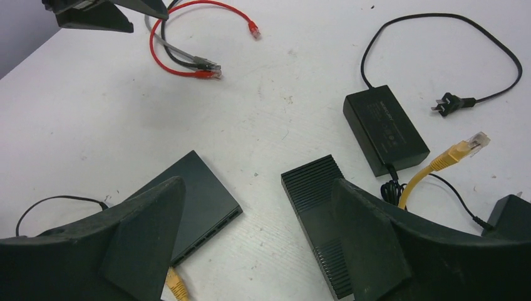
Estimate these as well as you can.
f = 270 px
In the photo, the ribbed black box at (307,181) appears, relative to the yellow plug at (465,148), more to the left.
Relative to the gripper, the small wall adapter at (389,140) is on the right.
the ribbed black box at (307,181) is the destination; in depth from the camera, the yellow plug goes farther
